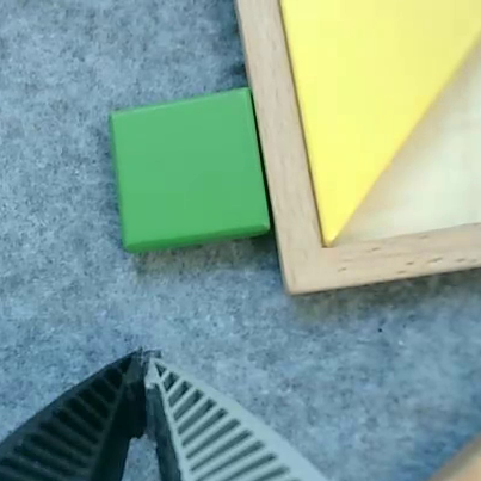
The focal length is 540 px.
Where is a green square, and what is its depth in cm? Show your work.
Pixel: (186, 155)
Edge pixels: (117, 181), (260, 160)
Span in pixels = √((260 − 117)² + (181 − 160)²) = 145 px
Physical span ≈ 3.3 cm
Distance = focal length × physical span / span in pixels = 540 × 3.3 / 145 = 12.3 cm
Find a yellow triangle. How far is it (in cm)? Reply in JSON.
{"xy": [372, 60], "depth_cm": 12.1}
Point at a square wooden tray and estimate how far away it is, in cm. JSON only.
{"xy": [312, 265], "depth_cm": 11.9}
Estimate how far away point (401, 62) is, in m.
0.120
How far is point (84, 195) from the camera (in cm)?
13.6
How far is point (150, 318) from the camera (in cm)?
13.2
